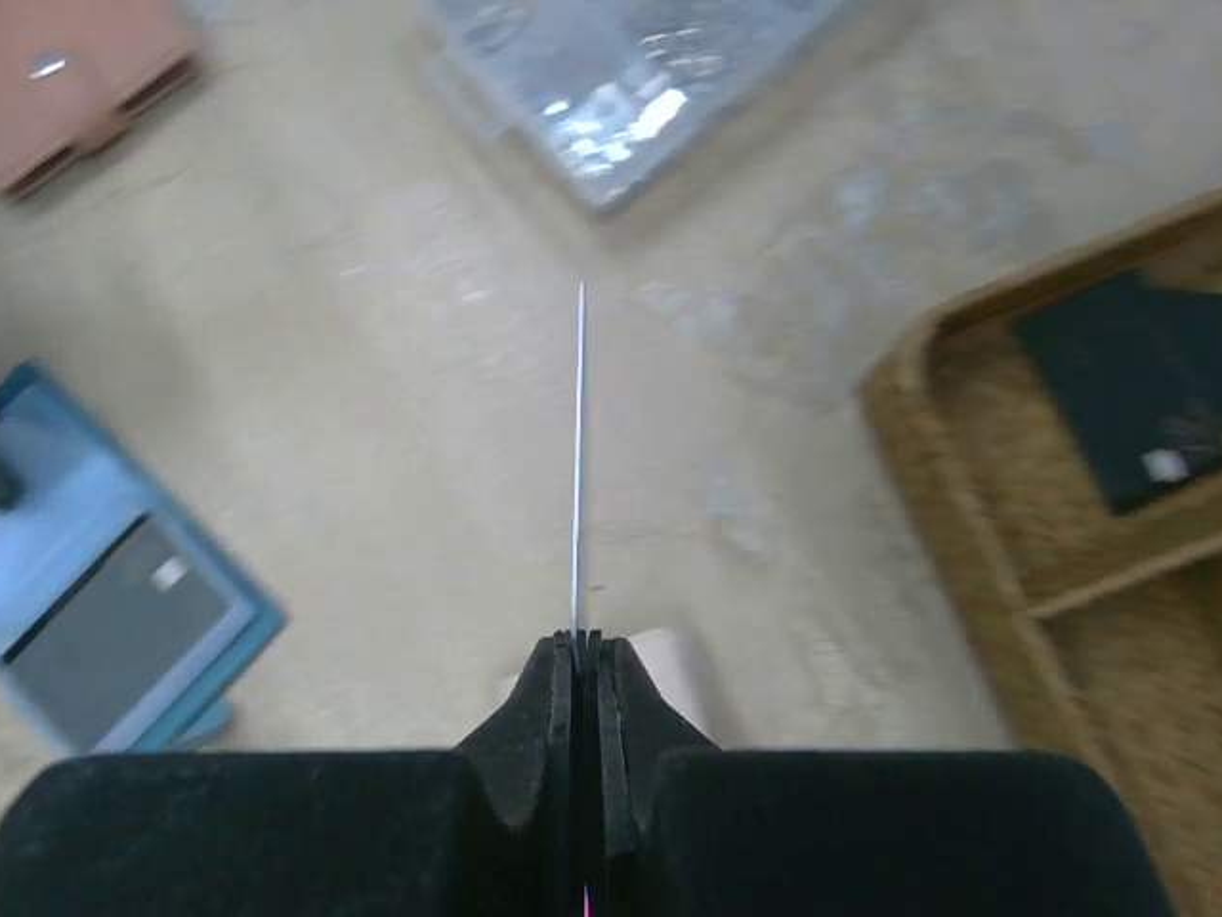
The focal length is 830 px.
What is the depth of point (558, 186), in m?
0.347
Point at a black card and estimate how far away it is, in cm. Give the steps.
Pixel: (1104, 348)
Endpoints: (1066, 420), (1188, 360)
Size in pixels = sqrt((1188 - 1066)**2 + (420 - 360)**2) = 136 px
Actual size ~ 5.3 cm
Depth = focal length * actual size / size in pixels = 830 * 5.3 / 136 = 32.3 cm
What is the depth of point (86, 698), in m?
0.331
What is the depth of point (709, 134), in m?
0.345
